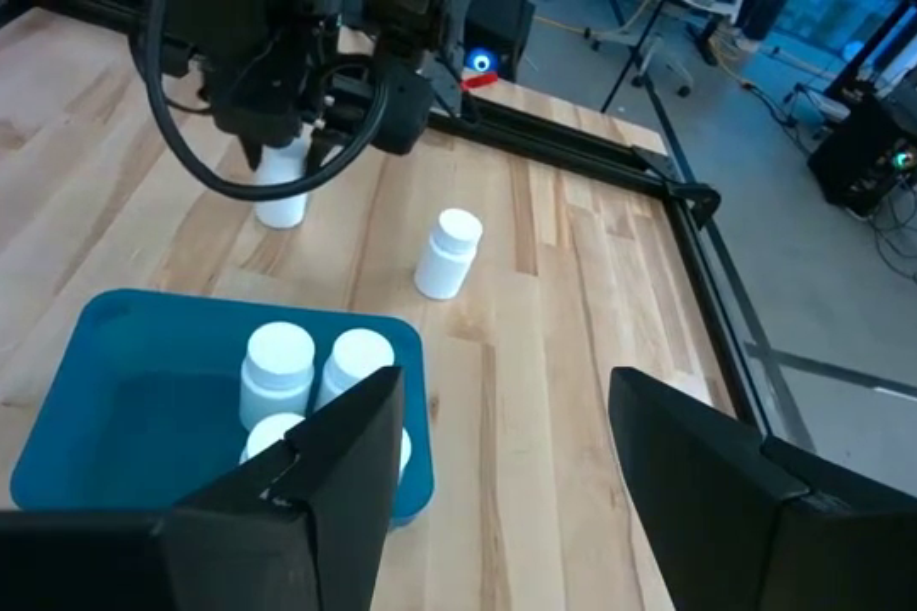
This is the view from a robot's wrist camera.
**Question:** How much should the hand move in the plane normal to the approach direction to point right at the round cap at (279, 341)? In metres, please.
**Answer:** 0.116m to the left / 0.074m down

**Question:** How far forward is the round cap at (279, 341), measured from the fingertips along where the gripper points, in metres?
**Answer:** 0.185m

